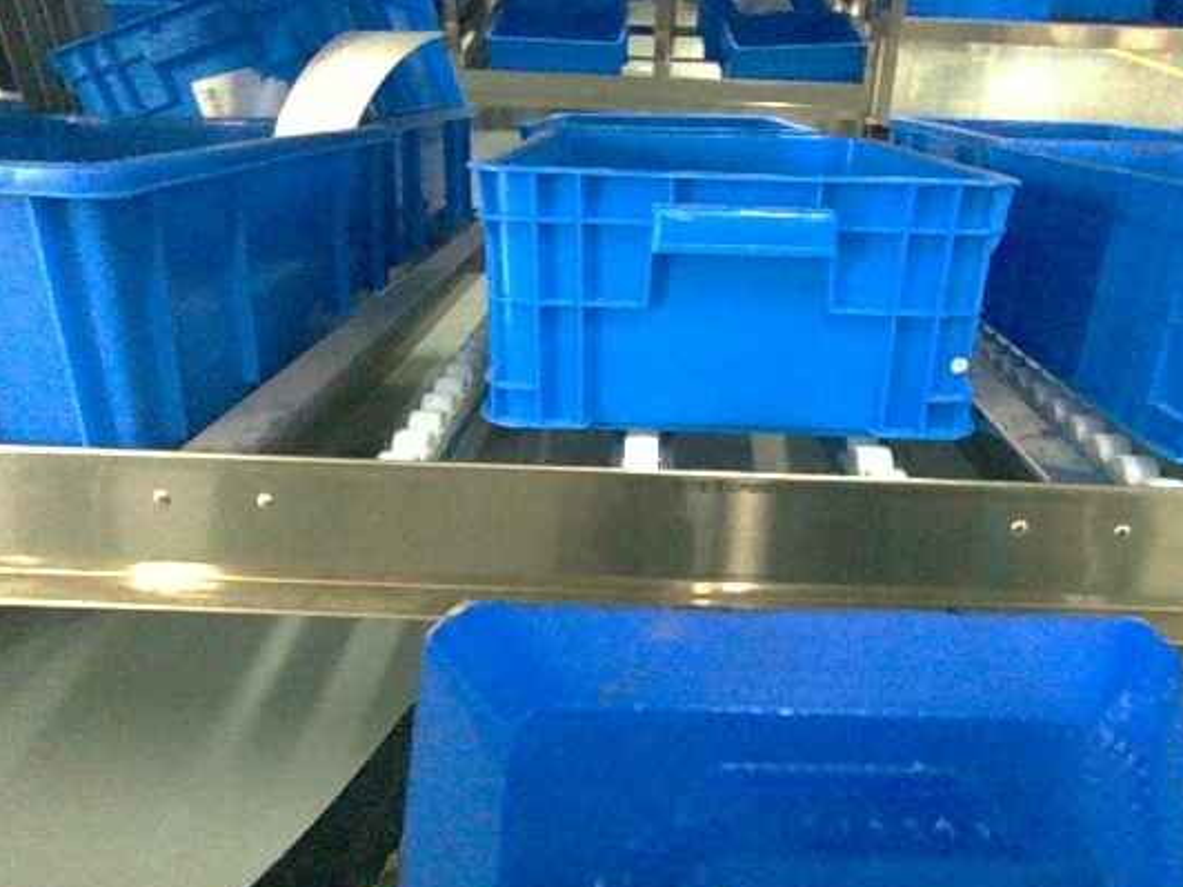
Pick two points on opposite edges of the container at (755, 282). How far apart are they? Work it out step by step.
True size ≈ 29.6 cm
Endpoints: (487, 275), (980, 289)
Size in pixels = √((980 - 487)² + (289 - 275)²) = 493 px
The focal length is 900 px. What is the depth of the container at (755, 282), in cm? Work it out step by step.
Depth = focal length × true size / size in pixels = 900 × 29.6 / 493 = 54.0 cm
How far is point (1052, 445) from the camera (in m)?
0.533
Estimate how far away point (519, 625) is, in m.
0.081
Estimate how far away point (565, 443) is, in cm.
62.6
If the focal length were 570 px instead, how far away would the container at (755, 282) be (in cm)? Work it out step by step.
Depth = focal length × true size / size in pixels = 570 × 29.6 / 493 = 34.2 cm
